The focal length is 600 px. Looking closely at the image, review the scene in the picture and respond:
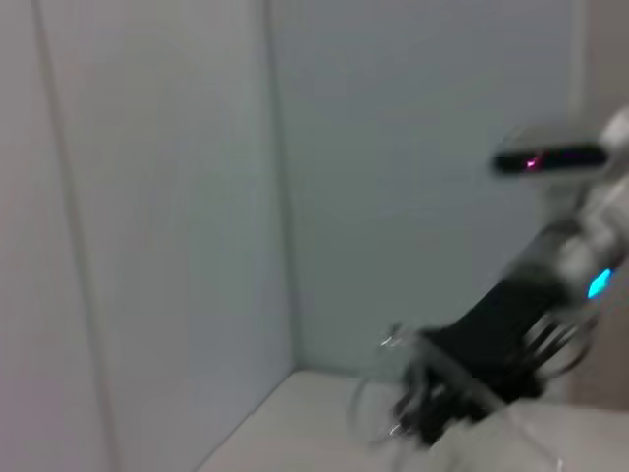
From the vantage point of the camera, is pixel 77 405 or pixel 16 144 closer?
pixel 16 144

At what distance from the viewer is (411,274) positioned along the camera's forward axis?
0.848 m

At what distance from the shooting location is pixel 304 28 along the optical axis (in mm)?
803

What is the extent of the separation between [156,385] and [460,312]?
16.84 inches

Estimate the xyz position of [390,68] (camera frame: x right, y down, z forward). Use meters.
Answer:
(0.106, -0.220, 0.775)

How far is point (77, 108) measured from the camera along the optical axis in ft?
1.702

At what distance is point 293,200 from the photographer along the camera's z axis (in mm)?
883

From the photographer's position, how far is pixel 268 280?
833mm

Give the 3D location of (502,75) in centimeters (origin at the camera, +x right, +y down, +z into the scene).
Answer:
(23.4, -19.7, 72.5)

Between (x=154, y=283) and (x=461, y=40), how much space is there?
1.515ft

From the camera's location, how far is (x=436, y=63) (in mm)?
751

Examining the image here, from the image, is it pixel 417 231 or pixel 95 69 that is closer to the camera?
pixel 95 69

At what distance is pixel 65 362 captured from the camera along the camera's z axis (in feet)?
1.695

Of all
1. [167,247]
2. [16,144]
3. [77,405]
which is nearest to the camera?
[16,144]

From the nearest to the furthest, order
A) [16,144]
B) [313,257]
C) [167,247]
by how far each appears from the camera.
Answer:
[16,144] → [167,247] → [313,257]

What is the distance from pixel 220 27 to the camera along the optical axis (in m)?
0.709

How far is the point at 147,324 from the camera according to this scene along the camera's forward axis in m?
0.610

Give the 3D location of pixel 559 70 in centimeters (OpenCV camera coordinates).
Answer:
(29.2, -19.5, 70.1)

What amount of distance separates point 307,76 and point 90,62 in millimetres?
353

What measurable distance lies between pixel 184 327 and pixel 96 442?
152 mm

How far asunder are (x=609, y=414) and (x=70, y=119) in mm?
703

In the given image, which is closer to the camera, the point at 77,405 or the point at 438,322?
the point at 77,405

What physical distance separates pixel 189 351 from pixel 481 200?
41.2 centimetres
